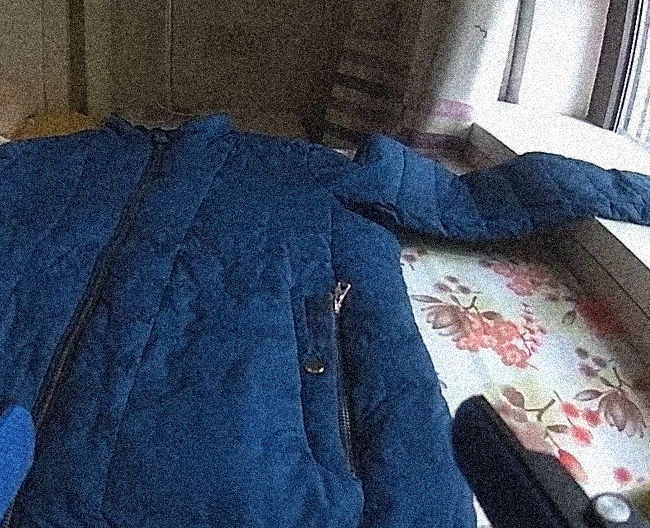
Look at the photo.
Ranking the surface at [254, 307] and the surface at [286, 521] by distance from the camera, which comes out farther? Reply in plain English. The surface at [254, 307] is the more distant one.
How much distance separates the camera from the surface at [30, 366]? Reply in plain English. Approximately 27.3 centimetres.
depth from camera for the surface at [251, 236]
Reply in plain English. It's 44.1 centimetres away.
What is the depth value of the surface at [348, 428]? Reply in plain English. Roughly 28.1 centimetres.
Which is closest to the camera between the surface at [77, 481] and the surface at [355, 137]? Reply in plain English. I'd say the surface at [77, 481].
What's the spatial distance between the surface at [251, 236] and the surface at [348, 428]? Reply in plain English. About 21.3 centimetres apart.
